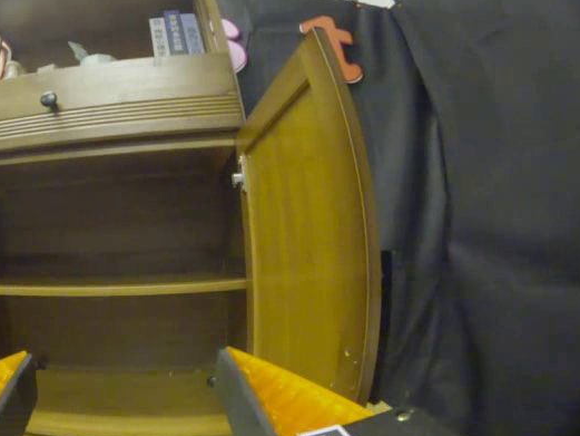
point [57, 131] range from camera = 15.3 in
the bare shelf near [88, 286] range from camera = 17.5 in
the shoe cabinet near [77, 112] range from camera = 15.8 in
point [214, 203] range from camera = 32.6 in
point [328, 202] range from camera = 10.5 in
